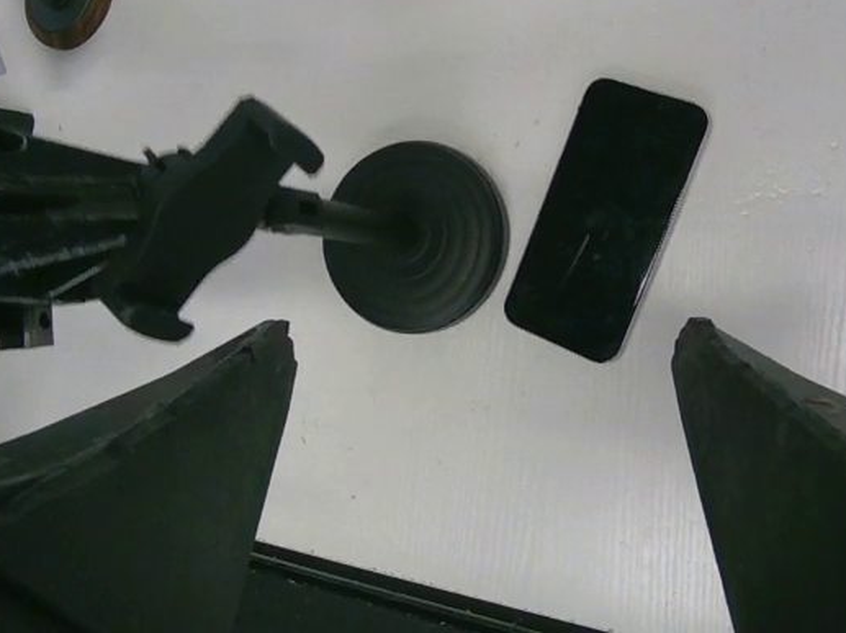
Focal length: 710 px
Operator: How far should I advance the hand so its fingertips are level with the black round phone stand at (x=416, y=282) in m? No need to be exact. Number only.
Robot: 0.16
Operator: Which way is the black round phone stand at (x=416, y=282), left or right of the gripper jaws?
Robot: left
